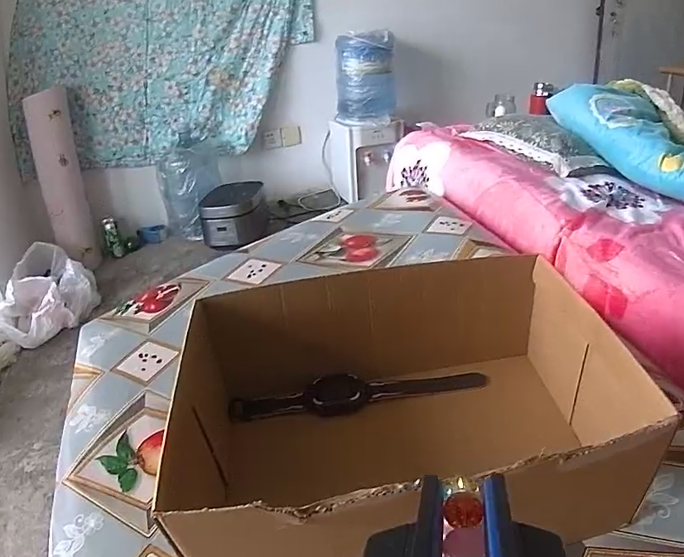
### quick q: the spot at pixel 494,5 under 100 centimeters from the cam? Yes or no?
no

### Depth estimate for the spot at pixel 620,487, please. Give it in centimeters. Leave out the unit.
26.1

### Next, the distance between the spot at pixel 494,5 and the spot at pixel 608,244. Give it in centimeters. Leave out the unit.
210.2

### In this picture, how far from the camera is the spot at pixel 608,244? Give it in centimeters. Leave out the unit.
60.4

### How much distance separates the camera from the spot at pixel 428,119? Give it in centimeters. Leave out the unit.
239.9

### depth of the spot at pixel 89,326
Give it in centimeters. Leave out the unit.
63.5

